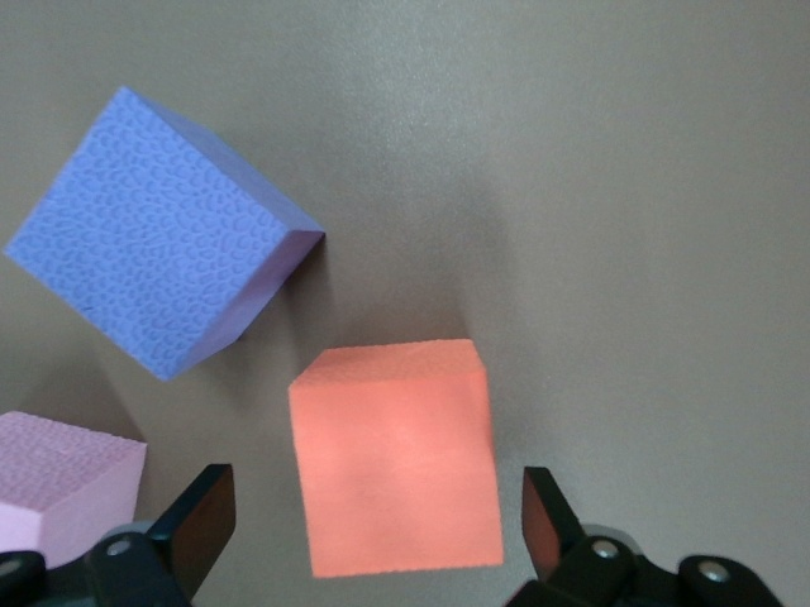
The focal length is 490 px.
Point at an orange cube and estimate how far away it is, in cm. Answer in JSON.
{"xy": [394, 459], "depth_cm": 14.6}
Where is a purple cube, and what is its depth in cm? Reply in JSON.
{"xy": [153, 247], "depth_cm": 13.7}
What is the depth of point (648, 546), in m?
0.214
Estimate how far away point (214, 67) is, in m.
0.188
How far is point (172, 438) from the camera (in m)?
0.210
